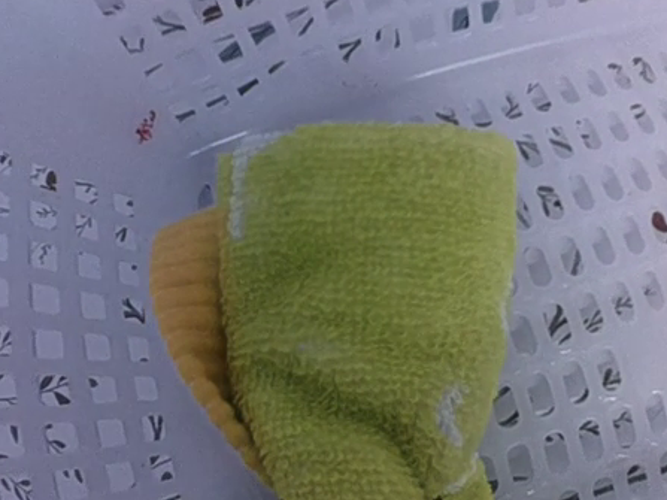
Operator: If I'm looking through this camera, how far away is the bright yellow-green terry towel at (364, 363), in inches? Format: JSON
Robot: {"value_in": 2.8}
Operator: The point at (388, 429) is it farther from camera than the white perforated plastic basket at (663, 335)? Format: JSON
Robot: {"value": false}
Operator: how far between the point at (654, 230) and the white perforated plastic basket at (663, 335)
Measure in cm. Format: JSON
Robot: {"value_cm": 2.9}
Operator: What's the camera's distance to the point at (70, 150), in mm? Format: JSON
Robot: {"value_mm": 128}
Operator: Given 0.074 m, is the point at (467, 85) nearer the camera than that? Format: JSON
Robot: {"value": false}
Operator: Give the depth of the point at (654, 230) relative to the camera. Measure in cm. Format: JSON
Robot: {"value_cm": 12.2}
